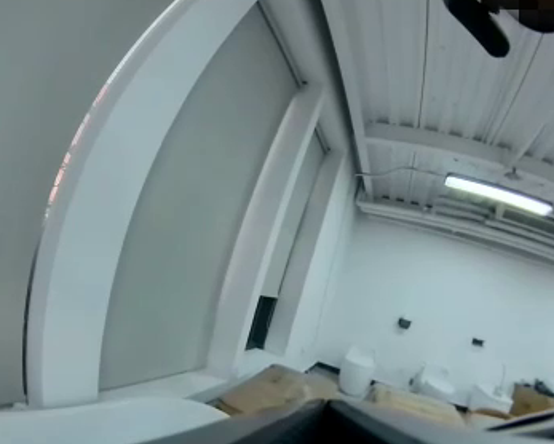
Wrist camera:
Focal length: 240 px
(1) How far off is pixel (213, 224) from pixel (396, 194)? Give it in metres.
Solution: 3.23
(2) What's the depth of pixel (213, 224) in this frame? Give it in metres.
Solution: 1.40
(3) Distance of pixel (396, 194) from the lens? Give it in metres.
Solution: 3.63
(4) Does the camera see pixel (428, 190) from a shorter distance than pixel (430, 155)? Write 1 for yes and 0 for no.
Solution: 0
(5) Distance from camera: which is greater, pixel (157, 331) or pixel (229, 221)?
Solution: pixel (229, 221)
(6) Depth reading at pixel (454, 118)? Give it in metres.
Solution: 1.90
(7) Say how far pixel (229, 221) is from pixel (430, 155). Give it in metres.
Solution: 2.41
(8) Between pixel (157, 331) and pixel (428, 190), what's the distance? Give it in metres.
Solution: 3.63
